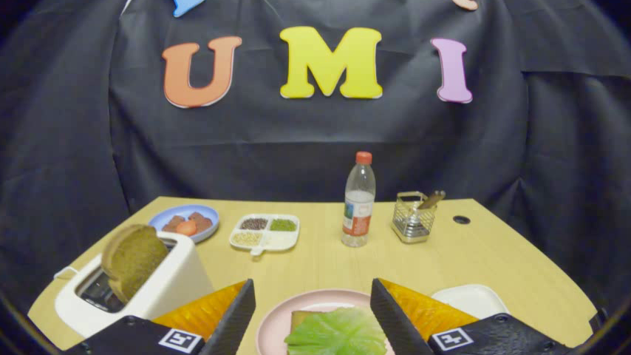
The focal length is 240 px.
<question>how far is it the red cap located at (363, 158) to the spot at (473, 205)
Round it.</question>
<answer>52 cm</answer>
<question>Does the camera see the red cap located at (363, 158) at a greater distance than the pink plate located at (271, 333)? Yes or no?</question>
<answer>yes</answer>
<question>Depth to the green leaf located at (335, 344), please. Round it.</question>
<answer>23 cm</answer>
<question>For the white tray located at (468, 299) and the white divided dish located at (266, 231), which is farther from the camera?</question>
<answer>the white divided dish</answer>
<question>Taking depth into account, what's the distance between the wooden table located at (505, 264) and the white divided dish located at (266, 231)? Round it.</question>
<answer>59 cm</answer>
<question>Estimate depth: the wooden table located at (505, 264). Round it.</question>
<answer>37 cm</answer>
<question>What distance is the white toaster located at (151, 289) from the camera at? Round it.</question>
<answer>16 cm</answer>
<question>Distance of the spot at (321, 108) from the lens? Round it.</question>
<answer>80 cm</answer>
